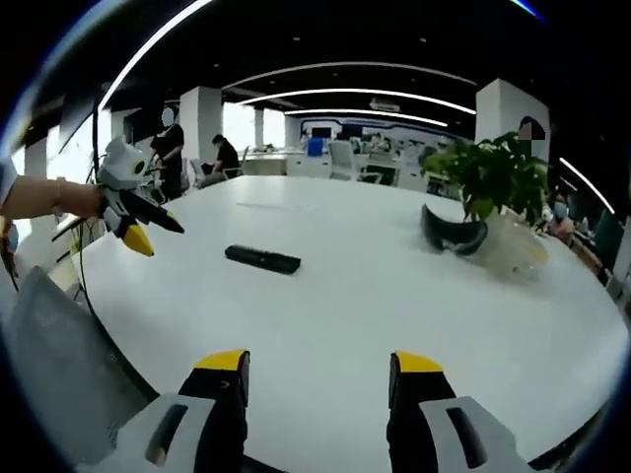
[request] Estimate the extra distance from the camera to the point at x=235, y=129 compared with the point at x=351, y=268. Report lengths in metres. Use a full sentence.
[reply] The distance from the camera to the point at x=235, y=129 exceeds that to the point at x=351, y=268 by 3.847 metres.
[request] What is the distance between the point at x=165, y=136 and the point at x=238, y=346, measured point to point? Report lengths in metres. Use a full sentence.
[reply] The point at x=165, y=136 and the point at x=238, y=346 sit about 2.628 metres from each other.
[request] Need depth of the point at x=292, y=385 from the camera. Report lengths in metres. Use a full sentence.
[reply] The camera is separated from the point at x=292, y=385 by 0.171 metres.
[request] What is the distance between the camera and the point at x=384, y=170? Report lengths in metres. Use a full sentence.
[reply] The camera is separated from the point at x=384, y=170 by 2.635 metres.
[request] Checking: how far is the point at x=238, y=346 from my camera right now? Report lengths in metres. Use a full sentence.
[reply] Along the camera's viewing axis, the point at x=238, y=346 is 0.208 metres out.
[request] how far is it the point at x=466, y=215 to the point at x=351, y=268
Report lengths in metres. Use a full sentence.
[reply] The point at x=466, y=215 and the point at x=351, y=268 are 0.341 metres apart.
